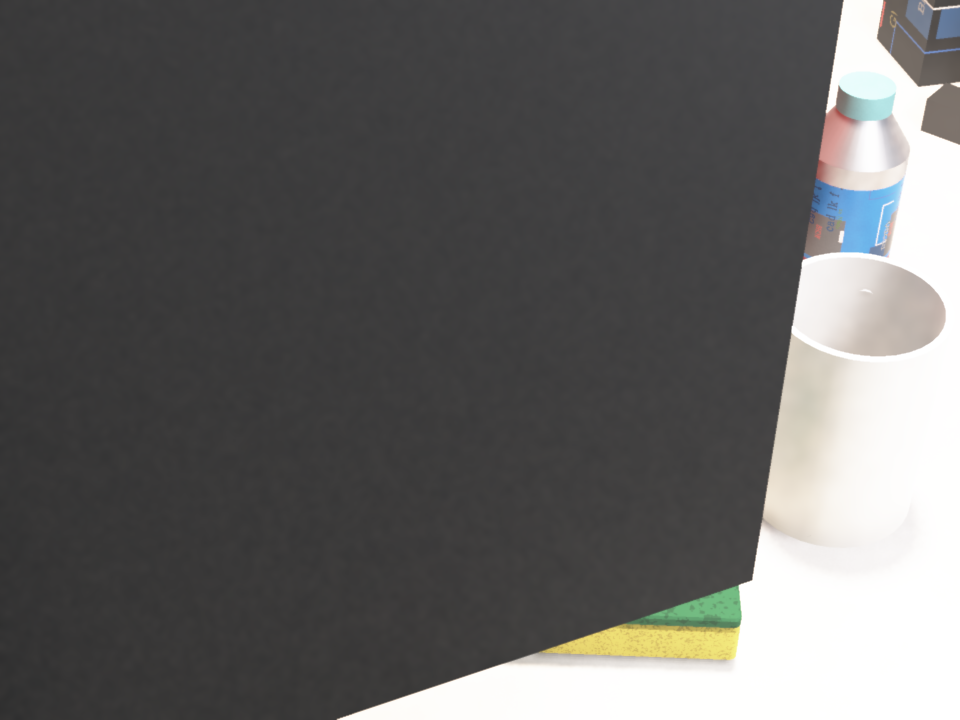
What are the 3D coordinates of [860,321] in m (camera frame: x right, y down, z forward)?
(0.178, -0.018, 0.736)

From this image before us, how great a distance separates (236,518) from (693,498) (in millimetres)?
170

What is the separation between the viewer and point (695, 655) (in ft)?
2.212

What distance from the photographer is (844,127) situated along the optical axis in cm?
82.6

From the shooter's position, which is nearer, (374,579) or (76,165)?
(76,165)

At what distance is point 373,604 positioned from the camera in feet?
1.710

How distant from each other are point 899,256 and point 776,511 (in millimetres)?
240

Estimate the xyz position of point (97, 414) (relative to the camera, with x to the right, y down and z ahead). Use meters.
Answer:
(-0.105, 0.015, 0.429)

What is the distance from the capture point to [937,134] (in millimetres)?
1005

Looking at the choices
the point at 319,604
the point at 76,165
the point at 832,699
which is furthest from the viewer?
the point at 832,699

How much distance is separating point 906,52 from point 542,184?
0.696 metres

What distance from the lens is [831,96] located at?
1.046m

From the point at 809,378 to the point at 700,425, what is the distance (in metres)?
0.158

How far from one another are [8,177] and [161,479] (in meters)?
0.111

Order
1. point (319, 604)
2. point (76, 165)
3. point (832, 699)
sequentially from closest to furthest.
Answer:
1. point (76, 165)
2. point (319, 604)
3. point (832, 699)

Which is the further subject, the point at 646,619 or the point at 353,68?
the point at 646,619

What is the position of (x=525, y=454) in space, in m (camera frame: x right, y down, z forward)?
(0.015, 0.031, 0.507)

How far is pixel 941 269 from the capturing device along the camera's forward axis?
896 millimetres

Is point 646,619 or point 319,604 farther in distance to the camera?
point 646,619

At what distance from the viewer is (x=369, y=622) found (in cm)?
52.6

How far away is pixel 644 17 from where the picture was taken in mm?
422

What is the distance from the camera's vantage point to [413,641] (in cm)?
54.1

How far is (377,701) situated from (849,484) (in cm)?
25.9
